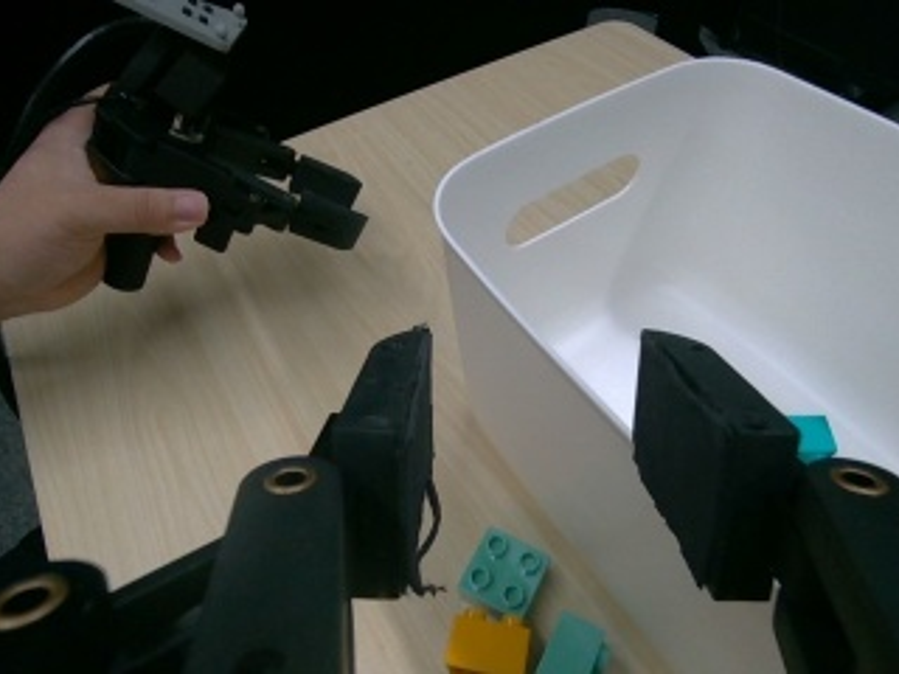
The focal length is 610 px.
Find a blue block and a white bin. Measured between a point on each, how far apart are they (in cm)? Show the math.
Blue block: at (507, 568), depth: about 26.8 cm
White bin: at (804, 240), depth: about 29.8 cm
Gap in the image plane: about 21.0 cm
Depth gap = 29.8 - 26.8 = 3.0 cm
Total distance = sqrt(gap in the image plane^2 + depth gap^2) = sqrt(21.0^2 + 3.0^2) = 21.2 cm
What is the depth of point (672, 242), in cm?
35.6
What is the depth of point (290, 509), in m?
0.064
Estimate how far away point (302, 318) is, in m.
0.387
